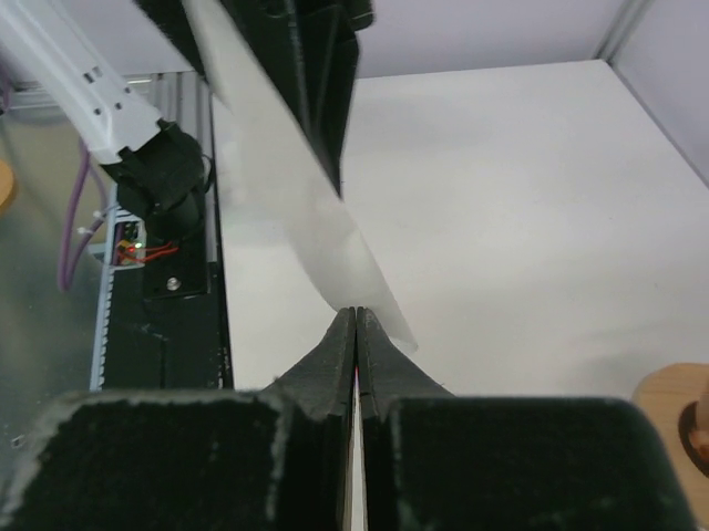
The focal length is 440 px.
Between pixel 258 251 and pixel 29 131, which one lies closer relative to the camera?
pixel 258 251

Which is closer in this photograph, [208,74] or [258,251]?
[208,74]

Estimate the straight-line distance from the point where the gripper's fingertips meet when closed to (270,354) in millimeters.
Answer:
342

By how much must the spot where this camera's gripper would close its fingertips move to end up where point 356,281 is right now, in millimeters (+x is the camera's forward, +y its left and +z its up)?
(5, 0, 12)

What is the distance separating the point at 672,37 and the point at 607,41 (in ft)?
0.400

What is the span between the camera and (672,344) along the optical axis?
502 mm

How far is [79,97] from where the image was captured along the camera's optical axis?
36.4 centimetres

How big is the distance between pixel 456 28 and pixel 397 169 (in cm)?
30.8

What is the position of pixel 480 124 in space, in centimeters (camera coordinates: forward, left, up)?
(67.7, -18.9, 22.5)

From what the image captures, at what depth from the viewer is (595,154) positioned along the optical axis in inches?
25.93

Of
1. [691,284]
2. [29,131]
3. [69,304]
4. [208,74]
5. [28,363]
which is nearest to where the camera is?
[208,74]

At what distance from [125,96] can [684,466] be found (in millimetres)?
537

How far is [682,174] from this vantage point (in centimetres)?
64.9

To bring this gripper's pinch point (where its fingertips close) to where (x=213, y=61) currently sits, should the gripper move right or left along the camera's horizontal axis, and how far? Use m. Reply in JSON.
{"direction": "left", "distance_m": 0.043}

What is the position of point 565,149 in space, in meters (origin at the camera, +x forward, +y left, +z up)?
(0.659, -0.315, 0.181)

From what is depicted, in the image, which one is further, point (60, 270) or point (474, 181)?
point (474, 181)

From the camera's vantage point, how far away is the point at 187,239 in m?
0.523

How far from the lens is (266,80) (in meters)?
0.133

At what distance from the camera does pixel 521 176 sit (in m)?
0.624

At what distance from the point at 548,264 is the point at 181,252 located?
0.455 meters

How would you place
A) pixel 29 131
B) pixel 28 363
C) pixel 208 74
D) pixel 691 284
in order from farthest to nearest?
pixel 29 131
pixel 691 284
pixel 28 363
pixel 208 74

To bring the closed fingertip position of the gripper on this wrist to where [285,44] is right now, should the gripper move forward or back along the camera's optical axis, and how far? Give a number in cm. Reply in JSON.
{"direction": "back", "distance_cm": 2.3}

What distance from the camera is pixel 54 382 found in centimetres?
43.5

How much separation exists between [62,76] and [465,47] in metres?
0.637

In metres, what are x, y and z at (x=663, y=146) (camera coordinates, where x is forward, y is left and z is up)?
(0.678, -0.480, 0.192)

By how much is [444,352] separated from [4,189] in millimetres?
562

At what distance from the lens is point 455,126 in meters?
0.670
